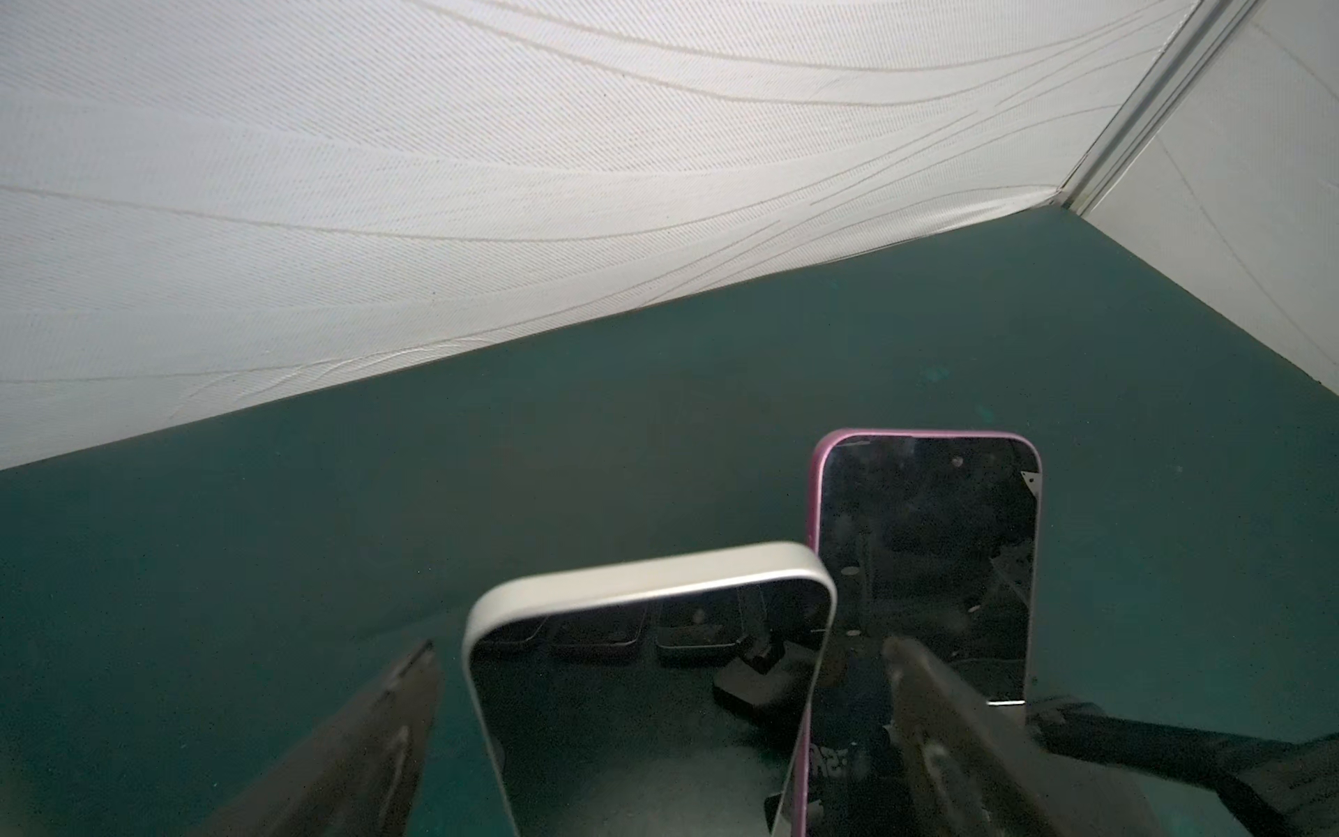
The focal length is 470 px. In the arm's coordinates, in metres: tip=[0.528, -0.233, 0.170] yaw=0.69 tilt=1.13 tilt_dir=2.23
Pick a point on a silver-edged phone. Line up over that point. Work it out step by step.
Silver-edged phone: at (653, 689)
Where the gripper would land: (656, 672)
Offset right in the picture ≈ -0.001 m
Offset up in the picture ≈ -0.003 m
Picture right, in the arm's axes = (cos(yaw), sin(yaw)) = (cos(0.69), sin(0.69)) = (0.771, 0.637)
Picture up, in the arm's axes = (-sin(yaw), cos(yaw)) = (-0.637, 0.771)
Move = offset right × picture right + offset up × picture up = -0.001 × (0.771, 0.637) + (-0.003) × (-0.637, 0.771) = (0.001, -0.003) m
Target = tip + move = (0.528, -0.233) + (0.001, -0.003) = (0.529, -0.236) m
Distance to move = √(0.001² + (-0.003)²) = 0.003 m
Lined up already (within 0.02 m)? 0.003 < 0.02, so yes
